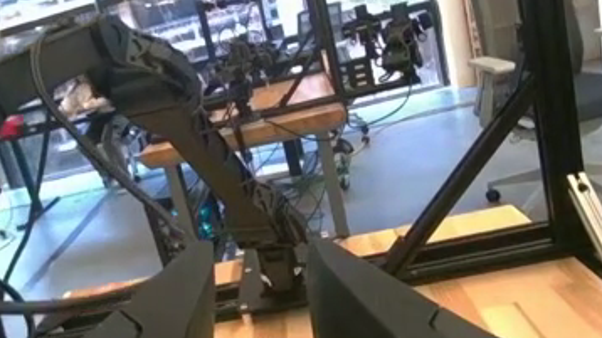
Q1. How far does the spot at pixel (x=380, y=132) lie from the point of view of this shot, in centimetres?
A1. Roughly 456.9 cm.

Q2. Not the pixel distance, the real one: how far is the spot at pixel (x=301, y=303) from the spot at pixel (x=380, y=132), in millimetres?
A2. Roughly 3923 mm in a straight line.

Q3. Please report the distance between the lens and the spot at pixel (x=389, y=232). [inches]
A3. It's roughly 35.4 in from the lens.

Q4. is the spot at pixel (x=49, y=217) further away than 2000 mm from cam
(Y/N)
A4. Y

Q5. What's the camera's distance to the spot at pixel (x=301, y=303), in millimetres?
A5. 725 mm.

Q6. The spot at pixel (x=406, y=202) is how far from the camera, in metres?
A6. Somewhere near 3.102 m.

